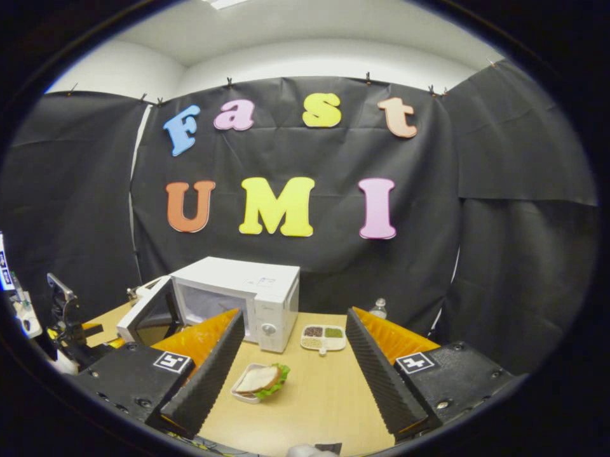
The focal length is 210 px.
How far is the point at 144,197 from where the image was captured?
0.966 metres

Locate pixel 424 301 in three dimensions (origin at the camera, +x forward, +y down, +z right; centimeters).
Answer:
(88.4, 43.0, 64.5)

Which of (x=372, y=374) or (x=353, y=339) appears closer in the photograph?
(x=372, y=374)

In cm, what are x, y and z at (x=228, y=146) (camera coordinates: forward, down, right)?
(94.3, -49.5, -39.6)

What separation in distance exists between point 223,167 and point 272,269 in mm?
645

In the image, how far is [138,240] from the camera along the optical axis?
961 millimetres

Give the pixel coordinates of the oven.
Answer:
(237, 298)

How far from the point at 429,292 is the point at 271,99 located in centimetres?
144.1

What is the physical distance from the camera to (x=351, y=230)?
0.922 metres

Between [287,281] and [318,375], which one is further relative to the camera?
[287,281]

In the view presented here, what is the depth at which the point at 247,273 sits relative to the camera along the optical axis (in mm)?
702

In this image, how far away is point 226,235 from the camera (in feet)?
3.226

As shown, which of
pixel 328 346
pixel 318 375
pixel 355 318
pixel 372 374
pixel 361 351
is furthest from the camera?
pixel 328 346

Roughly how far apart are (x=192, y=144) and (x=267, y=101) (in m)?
0.503

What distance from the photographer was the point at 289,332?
0.634 m

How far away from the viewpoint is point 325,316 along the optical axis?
808mm

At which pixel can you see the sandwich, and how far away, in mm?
(261, 379), 403 mm

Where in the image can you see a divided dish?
[323, 336]

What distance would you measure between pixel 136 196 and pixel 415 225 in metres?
1.631

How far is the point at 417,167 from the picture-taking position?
0.834 metres
